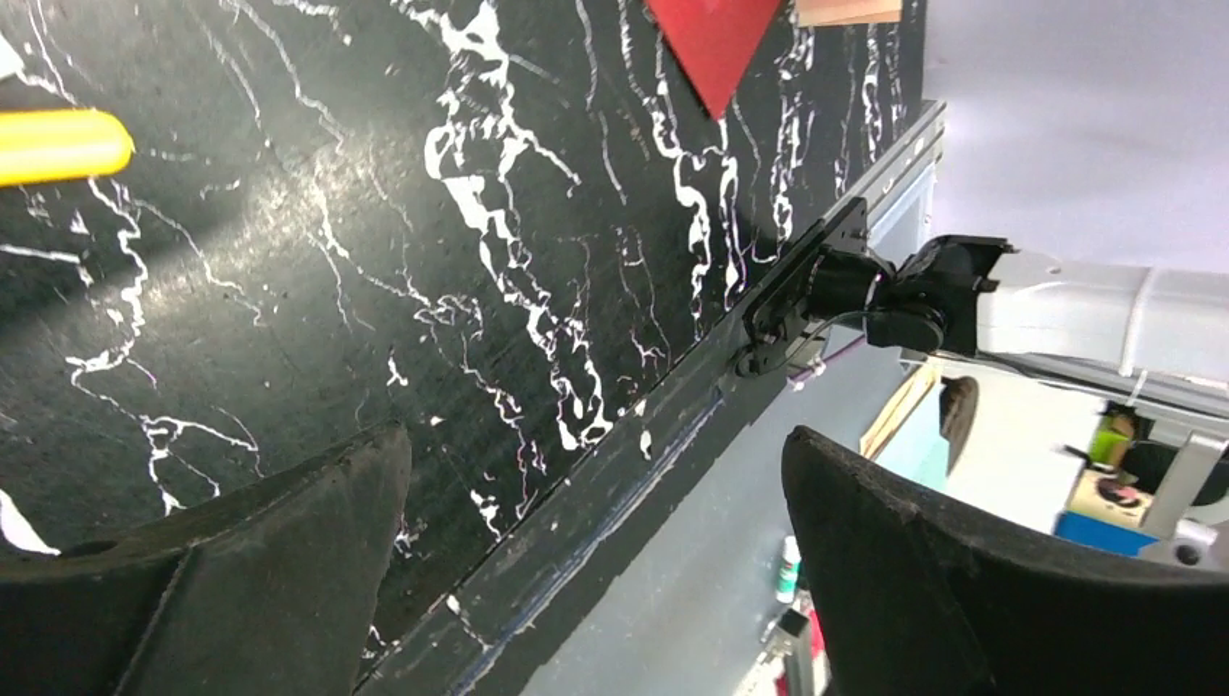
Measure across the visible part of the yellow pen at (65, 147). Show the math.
Actual size ~ 1.9 cm
Endpoints: (62, 109), (69, 181)
Apparent size = sqrt((69 - 62)**2 + (181 - 109)**2) = 72 px
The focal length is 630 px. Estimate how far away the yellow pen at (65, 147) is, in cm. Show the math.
Distance = focal length * actual size / apparent size = 630 * 1.9 / 72 = 16.6 cm
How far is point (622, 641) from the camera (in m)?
0.502
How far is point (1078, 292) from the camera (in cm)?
39.9
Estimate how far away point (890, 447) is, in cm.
86.4
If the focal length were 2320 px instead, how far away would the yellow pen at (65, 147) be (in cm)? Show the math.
Distance = focal length * actual size / apparent size = 2320 * 1.9 / 72 = 61.2 cm
